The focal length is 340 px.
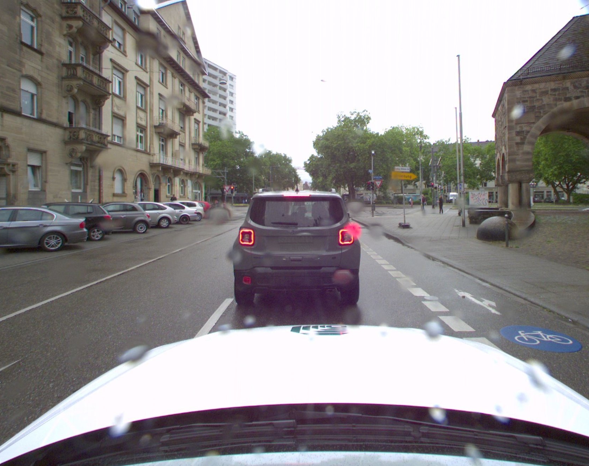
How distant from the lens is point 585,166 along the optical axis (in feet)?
187

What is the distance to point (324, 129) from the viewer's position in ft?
248

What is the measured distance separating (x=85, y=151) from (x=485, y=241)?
23.2 m

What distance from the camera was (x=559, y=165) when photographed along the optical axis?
53927mm

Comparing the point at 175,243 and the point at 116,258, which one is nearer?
the point at 116,258

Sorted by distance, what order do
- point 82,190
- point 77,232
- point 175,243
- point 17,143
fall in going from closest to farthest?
point 77,232 < point 175,243 < point 17,143 < point 82,190

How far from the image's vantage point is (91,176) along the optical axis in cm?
2292

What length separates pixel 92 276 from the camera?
25.0 ft

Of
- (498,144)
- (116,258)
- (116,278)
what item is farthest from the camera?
(498,144)

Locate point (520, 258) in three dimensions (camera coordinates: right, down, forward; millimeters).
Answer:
(5425, 578, 7994)

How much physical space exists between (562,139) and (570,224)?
55.6 metres

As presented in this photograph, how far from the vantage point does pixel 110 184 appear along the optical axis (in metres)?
25.0

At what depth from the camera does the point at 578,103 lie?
13843 millimetres

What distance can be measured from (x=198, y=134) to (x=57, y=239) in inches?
1386

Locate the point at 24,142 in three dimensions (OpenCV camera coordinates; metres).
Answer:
(-13.49, -4.55, 17.57)

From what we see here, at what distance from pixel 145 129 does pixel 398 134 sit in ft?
192

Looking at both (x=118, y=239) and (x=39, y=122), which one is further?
(x=39, y=122)

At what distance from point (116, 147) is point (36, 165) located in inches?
286

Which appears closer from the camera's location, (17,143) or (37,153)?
(17,143)

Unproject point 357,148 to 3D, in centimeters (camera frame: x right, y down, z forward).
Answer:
(1281, -1702, 6696)

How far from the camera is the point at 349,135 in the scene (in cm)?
7039

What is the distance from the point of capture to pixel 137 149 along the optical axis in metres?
28.4

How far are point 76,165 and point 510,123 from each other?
25.3 metres
